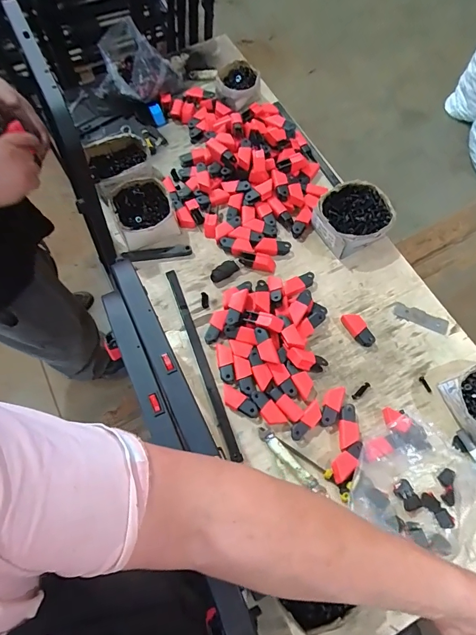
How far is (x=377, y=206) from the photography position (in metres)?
0.883

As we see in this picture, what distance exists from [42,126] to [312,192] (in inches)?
24.34

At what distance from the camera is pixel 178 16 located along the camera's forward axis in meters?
1.500

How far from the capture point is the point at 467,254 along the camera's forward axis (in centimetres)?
176.0

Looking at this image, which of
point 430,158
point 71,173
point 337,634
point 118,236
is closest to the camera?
point 337,634

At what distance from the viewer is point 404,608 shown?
0.344m

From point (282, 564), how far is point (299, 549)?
0.060ft

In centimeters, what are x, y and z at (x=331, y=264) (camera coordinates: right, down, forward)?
(22.3, -12.7, 90.8)

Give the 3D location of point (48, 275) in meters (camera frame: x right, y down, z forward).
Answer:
(-0.515, -0.113, 1.035)

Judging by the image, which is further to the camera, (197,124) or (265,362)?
(197,124)

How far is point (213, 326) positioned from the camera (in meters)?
0.825

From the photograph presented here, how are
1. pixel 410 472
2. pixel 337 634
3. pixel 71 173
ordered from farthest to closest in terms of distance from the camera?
pixel 71 173
pixel 410 472
pixel 337 634

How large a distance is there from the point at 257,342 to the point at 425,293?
41.6 centimetres

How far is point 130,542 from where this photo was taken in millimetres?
259

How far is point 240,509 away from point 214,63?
132.3cm

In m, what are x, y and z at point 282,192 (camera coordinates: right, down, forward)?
(0.109, -0.307, 0.936)

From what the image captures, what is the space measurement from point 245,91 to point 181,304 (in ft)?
2.125

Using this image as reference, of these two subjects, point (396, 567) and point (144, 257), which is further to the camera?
point (144, 257)

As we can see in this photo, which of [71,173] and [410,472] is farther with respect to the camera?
[71,173]

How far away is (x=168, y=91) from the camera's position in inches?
43.86

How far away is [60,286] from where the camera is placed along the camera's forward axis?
108.6cm

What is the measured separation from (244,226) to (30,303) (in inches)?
22.69

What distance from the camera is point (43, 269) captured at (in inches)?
40.15
